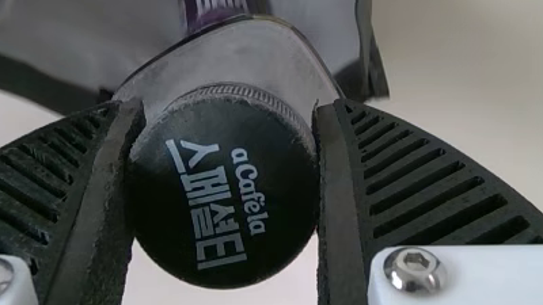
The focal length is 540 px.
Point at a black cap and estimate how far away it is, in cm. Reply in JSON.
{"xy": [226, 180], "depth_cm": 10.2}
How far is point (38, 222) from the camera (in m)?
0.079
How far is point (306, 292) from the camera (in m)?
0.367
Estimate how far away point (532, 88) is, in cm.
40.0
